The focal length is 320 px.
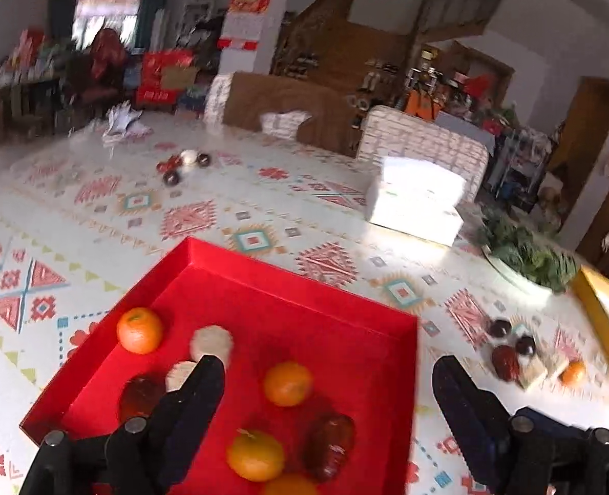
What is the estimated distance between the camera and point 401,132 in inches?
34.70

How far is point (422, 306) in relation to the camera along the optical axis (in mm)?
335

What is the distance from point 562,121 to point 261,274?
4.38 meters

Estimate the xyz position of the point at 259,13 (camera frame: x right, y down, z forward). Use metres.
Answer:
(-0.401, -1.894, 2.009)

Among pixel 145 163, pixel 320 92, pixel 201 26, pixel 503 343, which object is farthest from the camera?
pixel 201 26

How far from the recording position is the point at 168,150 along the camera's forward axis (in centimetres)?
56.5

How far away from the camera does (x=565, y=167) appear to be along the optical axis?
2.73 meters

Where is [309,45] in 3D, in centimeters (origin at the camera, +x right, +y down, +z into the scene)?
(1.3, -261.8, 347.4)

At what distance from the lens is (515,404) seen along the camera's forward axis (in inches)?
9.27

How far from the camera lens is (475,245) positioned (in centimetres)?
50.3

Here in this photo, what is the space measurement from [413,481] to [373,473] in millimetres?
33

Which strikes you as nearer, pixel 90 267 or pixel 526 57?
pixel 90 267

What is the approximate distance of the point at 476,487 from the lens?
0.540ft

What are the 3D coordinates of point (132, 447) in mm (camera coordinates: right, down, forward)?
(-45, 48, 59)

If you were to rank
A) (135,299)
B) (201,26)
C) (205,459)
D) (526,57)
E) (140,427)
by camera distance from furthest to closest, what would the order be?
(526,57)
(201,26)
(135,299)
(205,459)
(140,427)

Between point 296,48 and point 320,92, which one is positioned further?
point 296,48

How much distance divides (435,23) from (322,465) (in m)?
5.29

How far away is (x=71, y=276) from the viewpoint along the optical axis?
0.26m

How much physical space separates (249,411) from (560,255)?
548 mm

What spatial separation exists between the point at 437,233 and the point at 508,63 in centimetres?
487.1

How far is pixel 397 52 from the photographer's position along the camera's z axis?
11.112 ft

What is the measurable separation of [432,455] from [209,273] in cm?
26.2

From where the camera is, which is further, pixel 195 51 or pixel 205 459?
pixel 195 51
